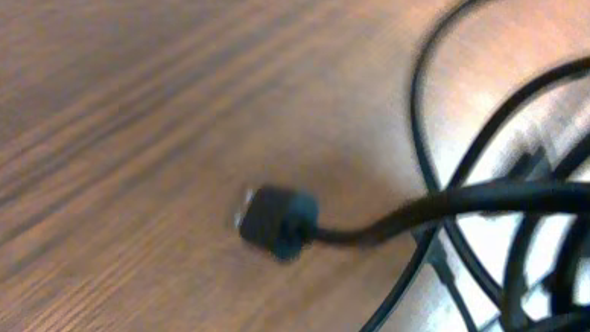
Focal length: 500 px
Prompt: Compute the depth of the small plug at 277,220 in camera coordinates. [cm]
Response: 20.7 cm

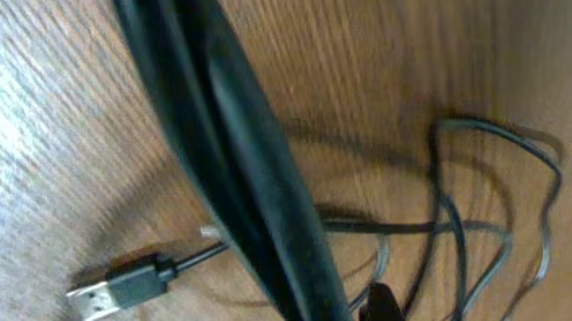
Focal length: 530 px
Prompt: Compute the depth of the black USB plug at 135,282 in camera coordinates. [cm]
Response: 18.6 cm

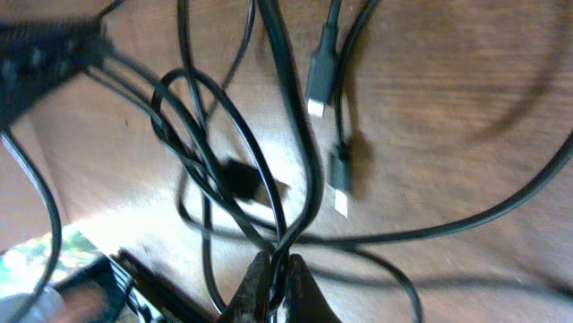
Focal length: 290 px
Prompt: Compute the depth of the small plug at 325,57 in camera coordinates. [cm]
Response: 13.1 cm

